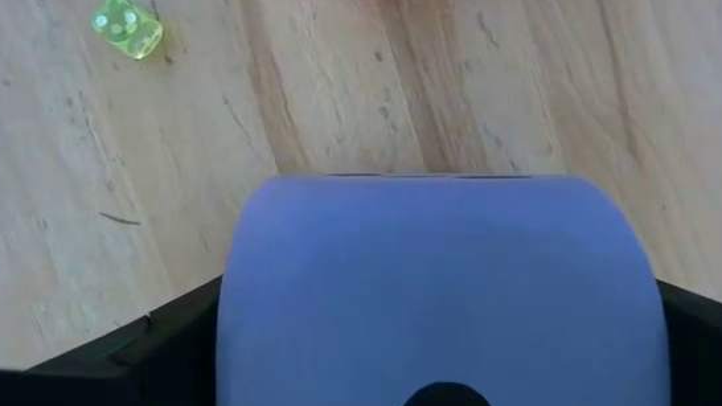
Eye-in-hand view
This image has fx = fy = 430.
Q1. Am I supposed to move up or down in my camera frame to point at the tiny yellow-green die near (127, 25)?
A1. up

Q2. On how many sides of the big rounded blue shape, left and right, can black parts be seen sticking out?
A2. Black parts stick out on two sides.

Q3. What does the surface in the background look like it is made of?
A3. Light wood

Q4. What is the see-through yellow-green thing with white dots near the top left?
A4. It is a die.

